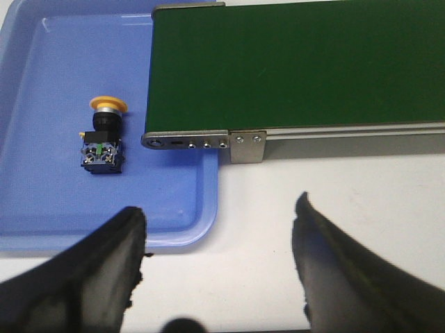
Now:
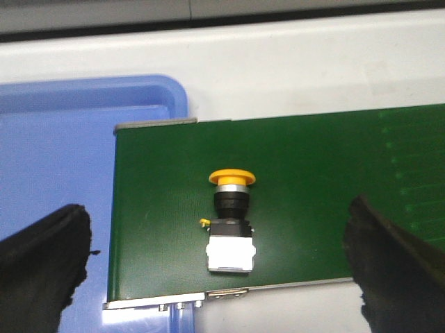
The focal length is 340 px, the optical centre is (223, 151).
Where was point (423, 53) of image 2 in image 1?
out of view
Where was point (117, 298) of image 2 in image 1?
[154, 129]
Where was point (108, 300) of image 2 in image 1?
[146, 131]
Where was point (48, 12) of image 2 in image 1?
out of view
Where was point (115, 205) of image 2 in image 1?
[152, 66]
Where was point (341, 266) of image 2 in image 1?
[348, 113]
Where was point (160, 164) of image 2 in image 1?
[192, 36]
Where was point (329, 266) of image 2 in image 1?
[337, 114]
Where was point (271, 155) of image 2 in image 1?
[290, 31]
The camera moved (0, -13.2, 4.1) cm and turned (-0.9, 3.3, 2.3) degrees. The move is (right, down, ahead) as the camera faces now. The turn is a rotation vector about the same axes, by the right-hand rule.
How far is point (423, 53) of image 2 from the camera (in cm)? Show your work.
Same point in image 1: out of view, so can't triangulate
Estimated depth: about 43.0 cm
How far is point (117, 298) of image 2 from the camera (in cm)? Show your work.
Same point in image 1: (154, 129)
Lens distortion: small
Without the rotation = (154, 129) rotated by (0.9, -3.3, -2.3) degrees = (132, 127)
Shift in y = 127 - 298 = -171 px
Pixels from centre = 127 - 151 = -24 px
Depth = (focal length * move down - pixels from centre * move ahead) / shift = (340 * (-13.2) - (-24) * 4.1) / (-171) = (-4488 - (-98.4)) / (-171) = -4389.6 / (-171) = 25.7 cm
